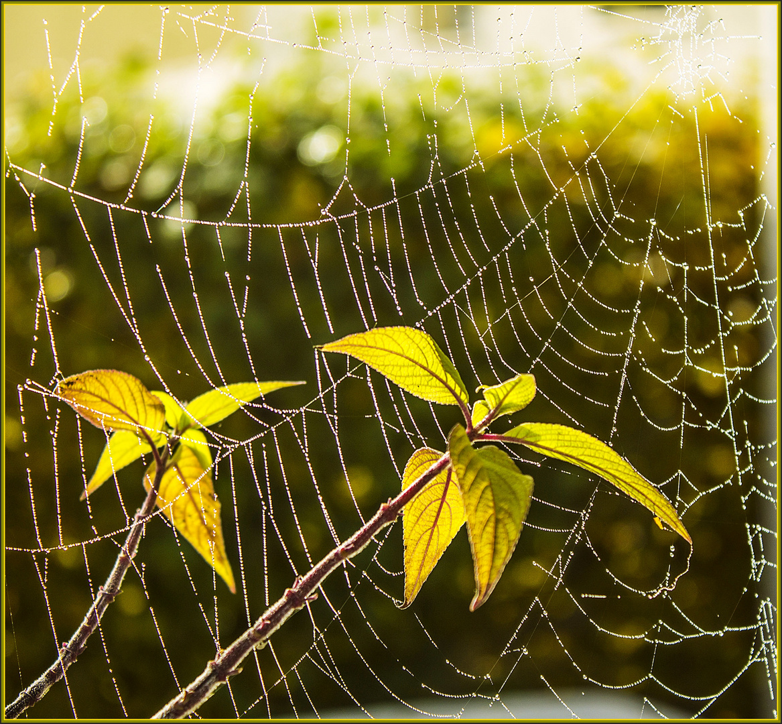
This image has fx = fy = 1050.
Prompt: Please report the distance between the lens and the surface at (x=405, y=340).
Response: The depth is 38.1 cm.

Prompt: Camera distance of the cluster of leaves at (x=479, y=467)?
Response: Approximately 36.0 cm.

Prompt: Depth to the drooping leaf at (x=488, y=507), please.
Response: Depth: 34.9 cm.

Prompt: What's the z-distance of the surface at (x=493, y=554) from the camera?
Response: Estimated at 34.0 cm.

Prompt: Please tell me the depth of the surface at (x=380, y=352) as seen from the camera.
Response: Its depth is about 38.2 cm.

